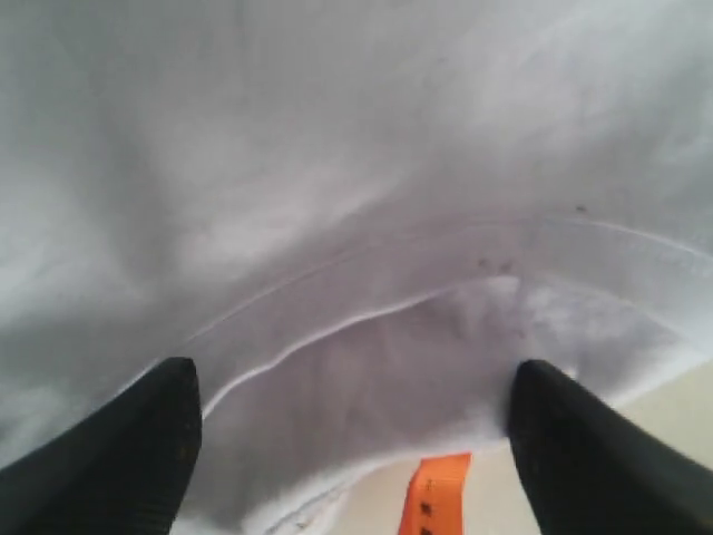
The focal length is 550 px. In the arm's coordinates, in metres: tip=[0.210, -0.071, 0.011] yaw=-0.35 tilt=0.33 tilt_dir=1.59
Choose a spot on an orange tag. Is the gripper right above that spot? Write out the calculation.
Orange tag: at (436, 490)
Going straight down, the gripper lands at: (359, 373)
Error right in the picture ~ 0.019 m
Error up in the picture ~ -0.027 m
Picture right, in the arm's axes = (cos(yaw), sin(yaw)) = (cos(-0.35), sin(-0.35)) = (0.939, -0.343)
Picture up, in the arm's axes = (-sin(yaw), cos(yaw)) = (0.343, 0.939)
Move = error right * picture right + error up * picture up = 0.019 * (0.939, -0.343) + (-0.027) * (0.343, 0.939) = (0.009, -0.032) m
Goal = tip + move = (0.210, -0.071) + (0.009, -0.032) = (0.219, -0.103) m
Length of the move = sqrt(0.009**2 + (-0.032)**2) = 0.033 m
Lined up (within 0.02 m)? 0.033 >= 0.02, so no
